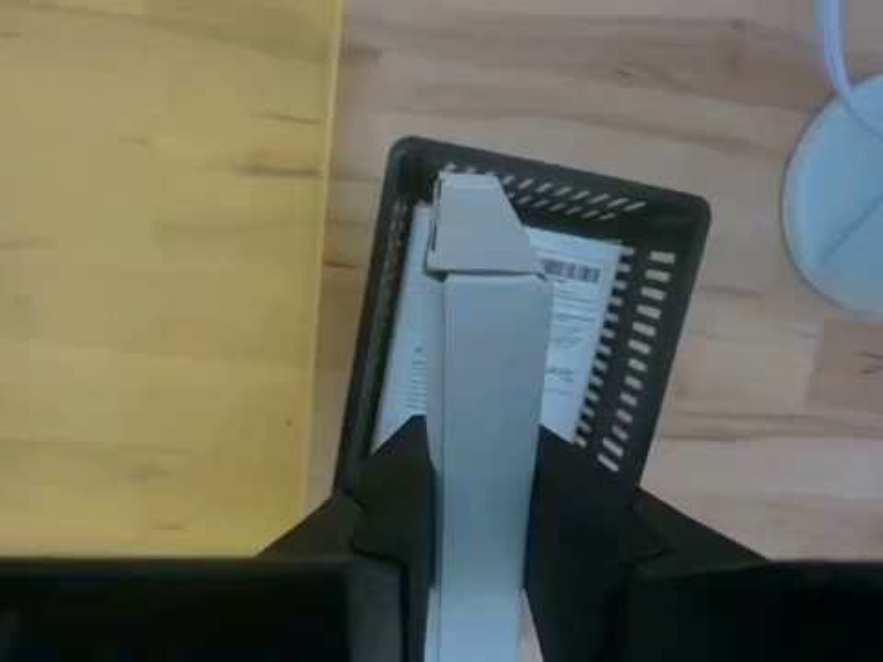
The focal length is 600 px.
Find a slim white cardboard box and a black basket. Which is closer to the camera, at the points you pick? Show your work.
Slim white cardboard box: at (488, 330), depth ≈ 7.8 cm
Black basket: at (569, 201), depth ≈ 22.5 cm
Depths: 7.8 < 22.5
Answer: slim white cardboard box
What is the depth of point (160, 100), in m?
0.234
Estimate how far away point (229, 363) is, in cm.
25.8
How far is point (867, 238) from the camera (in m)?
0.253
